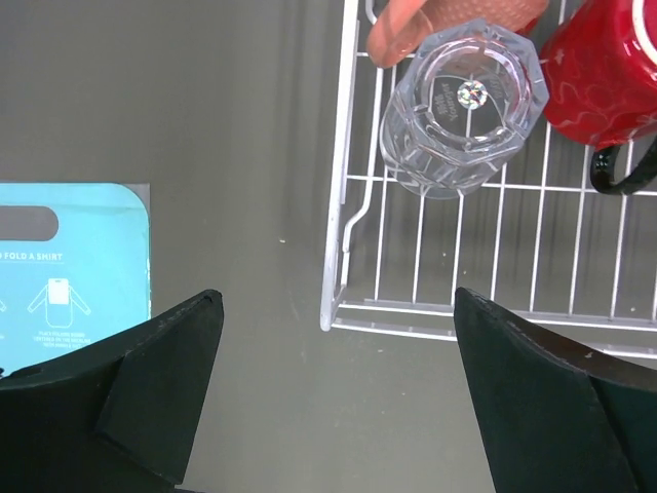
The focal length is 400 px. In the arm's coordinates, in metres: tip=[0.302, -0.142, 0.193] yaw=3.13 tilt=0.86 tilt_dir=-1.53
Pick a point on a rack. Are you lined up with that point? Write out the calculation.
Rack: at (334, 258)
Where the gripper would land, going straight down: (354, 268)
Error right in the picture ~ -0.004 m
Error up in the picture ~ 0.013 m
Picture right, in the arm's axes = (cos(yaw), sin(yaw)) = (cos(3.13), sin(3.13)) = (-1.000, 0.012)
Picture up, in the arm's axes = (-sin(yaw), cos(yaw)) = (-0.012, -1.000)
Move = error right * picture right + error up * picture up = -0.004 * (-1.000, 0.012) + 0.013 * (-0.012, -1.000) = (0.004, -0.013) m
Goal = tip + move = (0.302, -0.142) + (0.004, -0.013) = (0.306, -0.155) m
Distance to move = sqrt(0.004**2 + (-0.013)**2) = 0.014 m
Lined up (within 0.02 m)? 0.014 < 0.02, so yes
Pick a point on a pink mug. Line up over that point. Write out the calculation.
Pink mug: at (395, 31)
Where the gripper would land, going straight down: (354, 268)
Error right in the picture ~ 0.026 m
Error up in the picture ~ 0.130 m
Picture right, in the arm's axes = (cos(yaw), sin(yaw)) = (cos(3.13), sin(3.13)) = (-1.000, 0.012)
Picture up, in the arm's axes = (-sin(yaw), cos(yaw)) = (-0.012, -1.000)
Move = error right * picture right + error up * picture up = 0.026 * (-1.000, 0.012) + 0.130 * (-0.012, -1.000) = (-0.028, -0.130) m
Goal = tip + move = (0.302, -0.142) + (-0.028, -0.130) = (0.274, -0.272) m
Distance to move = sqrt((-0.028)**2 + (-0.130)**2) = 0.133 m
Lined up already (within 0.02 m)? 0.133 >= 0.02, so no
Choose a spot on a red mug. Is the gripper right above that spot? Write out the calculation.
Red mug: at (601, 72)
Where the gripper would land, going straight down: (354, 268)
Error right in the picture ~ 0.129 m
Error up in the picture ~ 0.106 m
Picture right, in the arm's axes = (cos(yaw), sin(yaw)) = (cos(3.13), sin(3.13)) = (-1.000, 0.012)
Picture up, in the arm's axes = (-sin(yaw), cos(yaw)) = (-0.012, -1.000)
Move = error right * picture right + error up * picture up = 0.129 * (-1.000, 0.012) + 0.106 * (-0.012, -1.000) = (-0.130, -0.104) m
Goal = tip + move = (0.302, -0.142) + (-0.130, -0.104) = (0.172, -0.246) m
Distance to move = sqrt((-0.130)**2 + (-0.104)**2) = 0.166 m
Lined up (within 0.02 m)? 0.166 >= 0.02, so no
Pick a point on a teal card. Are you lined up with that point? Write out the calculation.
Teal card: at (72, 267)
Where the gripper would land, going straight down: (354, 268)
Error right in the picture ~ -0.248 m
Error up in the picture ~ 0.000 m
Picture right, in the arm's axes = (cos(yaw), sin(yaw)) = (cos(3.13), sin(3.13)) = (-1.000, 0.012)
Picture up, in the arm's axes = (-sin(yaw), cos(yaw)) = (-0.012, -1.000)
Move = error right * picture right + error up * picture up = -0.248 * (-1.000, 0.012) + 0.000 * (-0.012, -1.000) = (0.248, -0.003) m
Goal = tip + move = (0.302, -0.142) + (0.248, -0.003) = (0.550, -0.145) m
Distance to move = sqrt(0.248**2 + (-0.003)**2) = 0.248 m
Lined up (within 0.02 m)? 0.248 >= 0.02, so no
